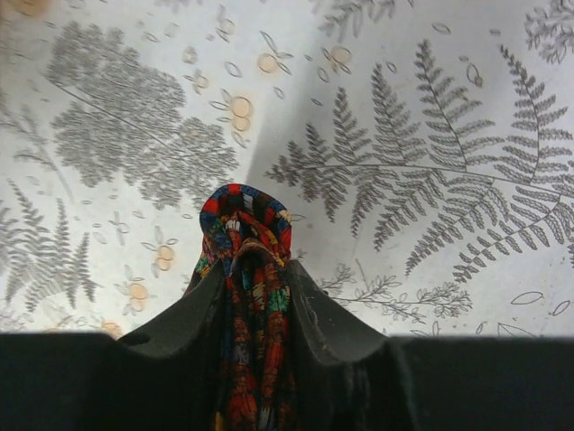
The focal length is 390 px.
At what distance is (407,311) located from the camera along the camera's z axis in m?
0.193

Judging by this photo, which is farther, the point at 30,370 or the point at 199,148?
the point at 199,148

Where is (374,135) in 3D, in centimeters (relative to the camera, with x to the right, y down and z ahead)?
(3.8, -3.5, 17.7)

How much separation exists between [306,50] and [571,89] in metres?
0.104

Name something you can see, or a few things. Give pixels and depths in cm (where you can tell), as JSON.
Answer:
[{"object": "tabletop", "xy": [463, 107], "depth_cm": 16.5}, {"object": "red patchwork tie", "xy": [245, 220]}]

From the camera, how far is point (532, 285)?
0.175 meters

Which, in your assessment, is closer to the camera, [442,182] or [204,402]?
[204,402]

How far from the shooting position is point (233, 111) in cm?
19.2

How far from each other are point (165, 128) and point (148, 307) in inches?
4.43

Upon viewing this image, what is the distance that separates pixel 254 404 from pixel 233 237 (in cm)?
5.3

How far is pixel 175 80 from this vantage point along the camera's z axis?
0.196m

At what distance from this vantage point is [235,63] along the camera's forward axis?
186mm

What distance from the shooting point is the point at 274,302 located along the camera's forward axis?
107 millimetres

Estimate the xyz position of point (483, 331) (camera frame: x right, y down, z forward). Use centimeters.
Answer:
(9.1, 5.4, 18.6)

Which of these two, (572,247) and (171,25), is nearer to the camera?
(572,247)

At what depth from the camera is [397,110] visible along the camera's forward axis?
6.76 inches

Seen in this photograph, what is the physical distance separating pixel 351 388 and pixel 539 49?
6.28 inches

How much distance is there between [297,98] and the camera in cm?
18.2
